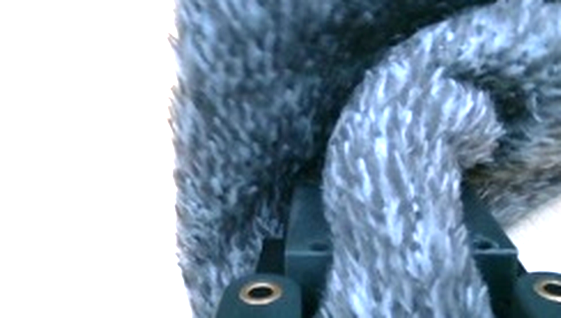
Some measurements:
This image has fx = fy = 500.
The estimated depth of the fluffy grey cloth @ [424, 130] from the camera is 7.5 cm.
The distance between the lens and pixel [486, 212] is 8.6 cm.
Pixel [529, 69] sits 8.0 cm from the camera.
